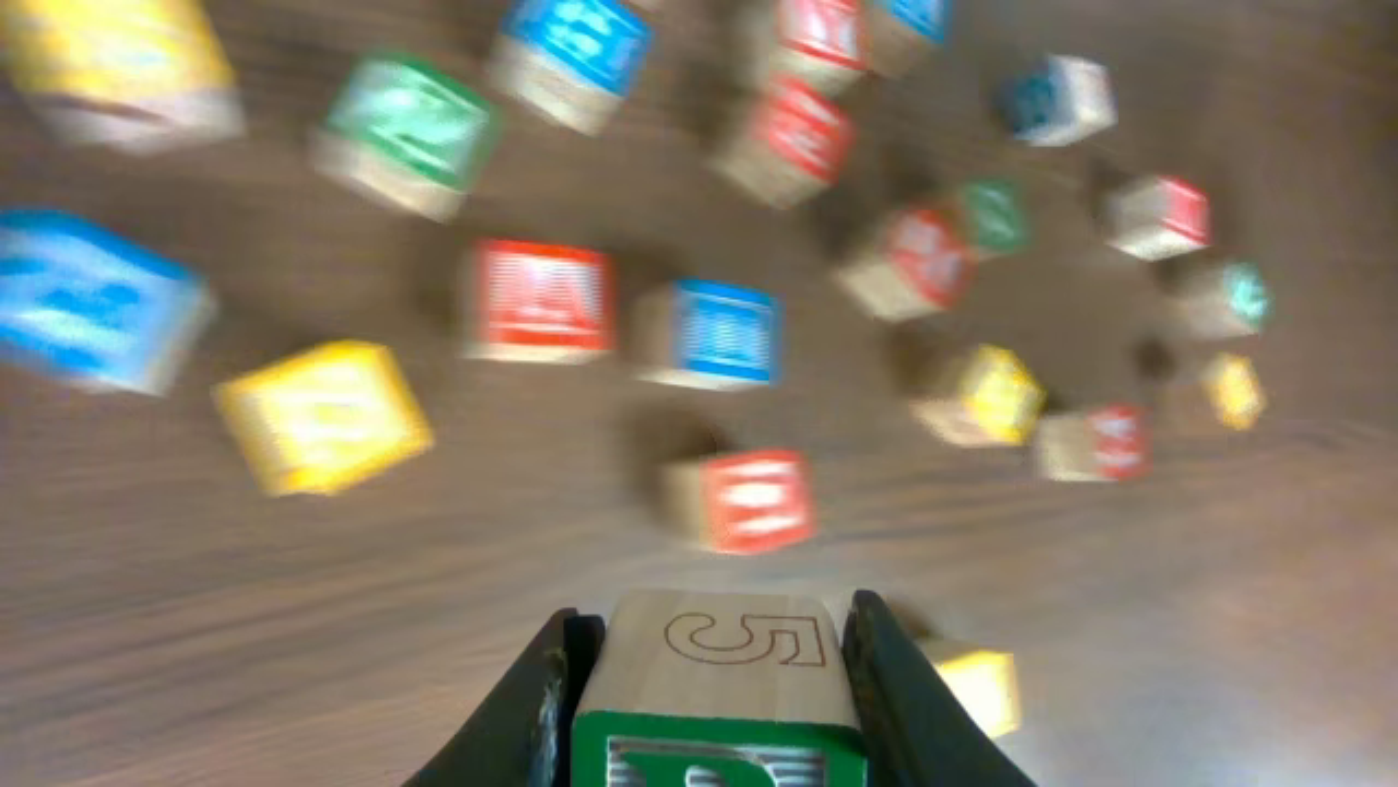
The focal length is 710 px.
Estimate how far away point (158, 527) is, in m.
0.184
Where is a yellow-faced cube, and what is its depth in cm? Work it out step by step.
Pixel: (322, 416)
Edge pixels: (295, 358), (355, 482)
Apparent size = sqrt((355 - 295)^2 + (482 - 358)^2) = 138 px
Actual size ≈ 3.4 cm
Distance = focal length * actual size / apparent size = 710 * 3.4 / 138 = 17.5 cm
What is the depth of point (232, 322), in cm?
19.7
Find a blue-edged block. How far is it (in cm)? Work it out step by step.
Pixel: (103, 307)
Edge pixels: (63, 375), (116, 237)
Apparent size = sqrt((116 - 63)^2 + (375 - 237)^2) = 148 px
Actual size ≈ 3.3 cm
Distance = focal length * actual size / apparent size = 710 * 3.3 / 148 = 15.8 cm
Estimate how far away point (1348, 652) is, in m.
0.466
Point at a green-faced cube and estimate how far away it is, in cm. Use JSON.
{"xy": [409, 130], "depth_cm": 19.4}
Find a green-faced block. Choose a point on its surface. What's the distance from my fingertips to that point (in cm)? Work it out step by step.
Where the fingertips would meet: pixel (692, 646), depth ≈ 9.5 cm
Green-faced block: pixel (992, 215), depth ≈ 30.0 cm
Forward = object depth - fingertip depth = 30.0 - 9.5 = 20.5 cm
Right of the fingertips ≈ 12.5 cm
Down from the fingertips ≈ -11.0 cm
Straight-line distance = sqrt(forward^2 + right^2 + down^2) = sqrt(20.5^2 + 12.5^2 + (-11.0)^2) = 26.4 cm
